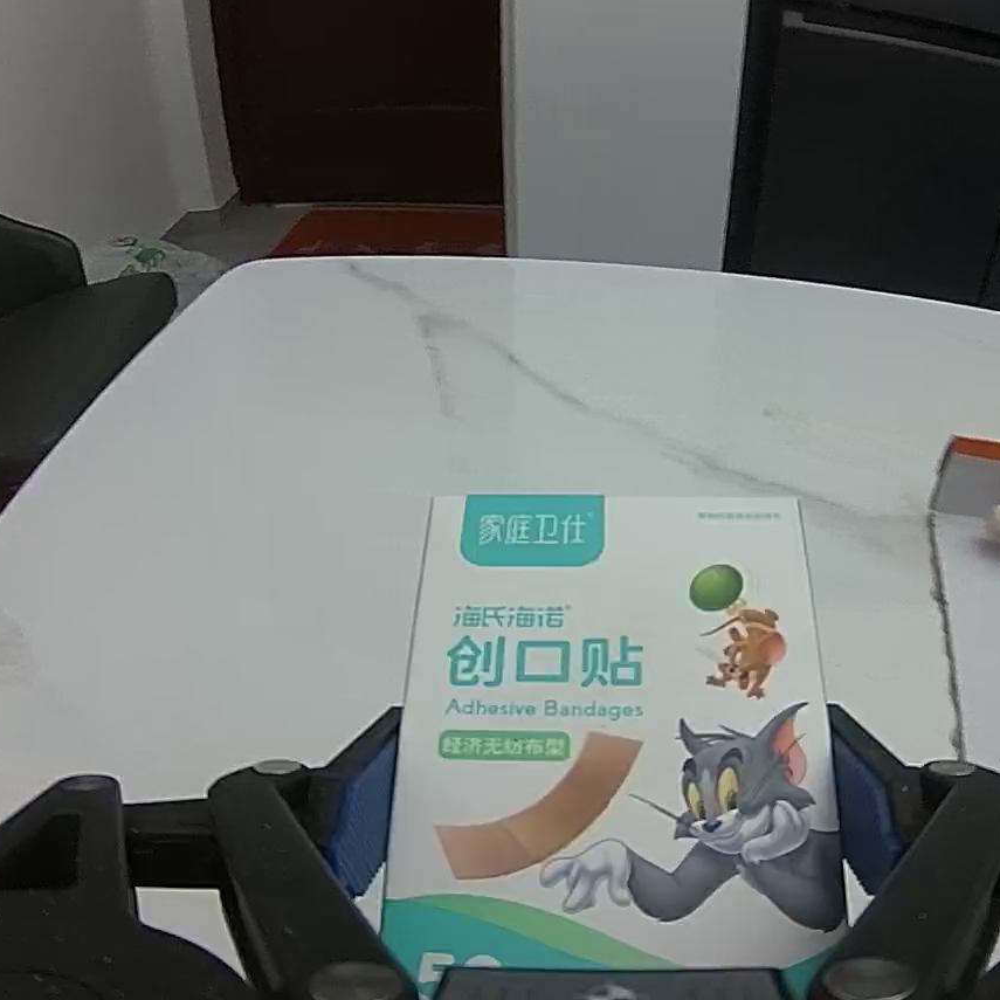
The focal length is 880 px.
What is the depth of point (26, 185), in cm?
148.6
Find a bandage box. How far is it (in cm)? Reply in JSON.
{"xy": [616, 776], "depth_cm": 12.6}
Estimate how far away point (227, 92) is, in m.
2.07
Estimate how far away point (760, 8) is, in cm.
111.5
